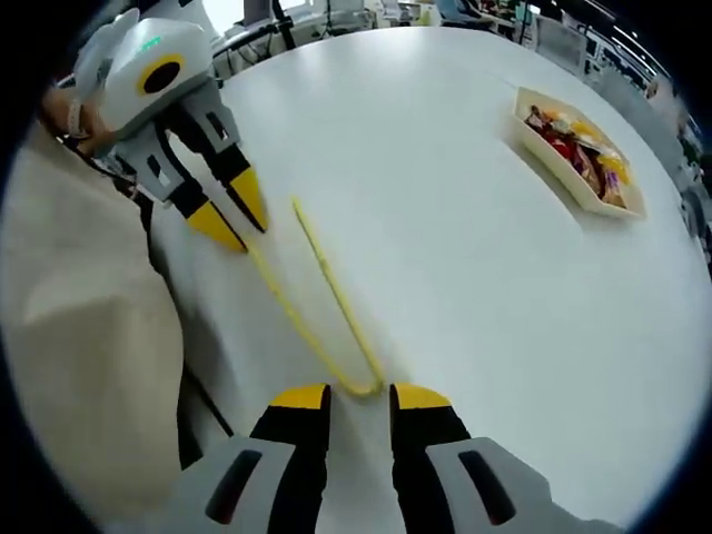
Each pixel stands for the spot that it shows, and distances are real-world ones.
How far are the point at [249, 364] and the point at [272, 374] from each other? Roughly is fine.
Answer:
Approx. 2 cm
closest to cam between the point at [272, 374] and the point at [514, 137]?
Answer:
The point at [272, 374]
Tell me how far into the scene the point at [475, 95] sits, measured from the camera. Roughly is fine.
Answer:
Approx. 21 cm
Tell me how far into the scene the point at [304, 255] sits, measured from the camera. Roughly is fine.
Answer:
Approx. 15 cm
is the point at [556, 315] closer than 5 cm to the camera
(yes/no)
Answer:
No
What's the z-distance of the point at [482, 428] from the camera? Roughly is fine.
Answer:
Approx. 10 cm
